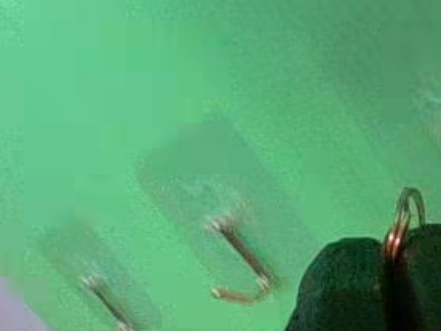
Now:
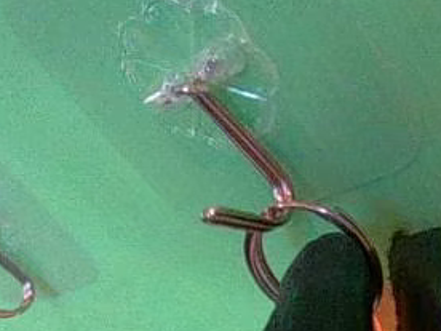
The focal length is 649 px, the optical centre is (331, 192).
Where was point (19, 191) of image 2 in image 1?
[281, 196]
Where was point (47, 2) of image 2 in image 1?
[360, 47]
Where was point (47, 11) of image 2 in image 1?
[358, 54]
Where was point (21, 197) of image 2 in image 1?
[281, 202]
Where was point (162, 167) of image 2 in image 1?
[426, 183]
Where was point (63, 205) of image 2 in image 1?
[319, 211]
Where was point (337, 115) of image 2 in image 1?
out of view
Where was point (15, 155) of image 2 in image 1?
[287, 167]
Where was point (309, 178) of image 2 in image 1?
out of view
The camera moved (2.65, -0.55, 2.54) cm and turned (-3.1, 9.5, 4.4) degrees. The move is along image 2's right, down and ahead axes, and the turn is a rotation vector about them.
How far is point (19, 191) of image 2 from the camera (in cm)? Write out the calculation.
Match in image 1: (281, 196)
Lens distortion: small
Corrected for the turn = (281, 196) rotated by (3.1, -9.5, -4.4) degrees = (169, 169)
Disparity in x = 169 - 19 = 150 px
Pixels from centre = 169 - 331 = -162 px
Depth = (focal length · move right - pixels from centre · move ahead) / disparity = (649 · 2.65 - (-162) · 2.54) / 150 = (1719.85 - (-411.48)) / 150 = 2131.33 / 150 = 14.2 cm
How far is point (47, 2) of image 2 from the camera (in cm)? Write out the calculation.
Match in image 1: (360, 47)
Lens distortion: small
Corrected for the turn = (360, 47) rotated by (3.1, -9.5, -4.4) degrees = (239, 11)
Disparity in x = 239 - 47 = 192 px
Pixels from centre = 239 - 331 = -92 px
Depth = (focal length · move right - pixels from centre · move ahead) / disparity = (649 · 2.65 - (-92) · 2.54) / 192 = (1719.85 - (-233.68)) / 192 = 1953.53 / 192 = 10.2 cm
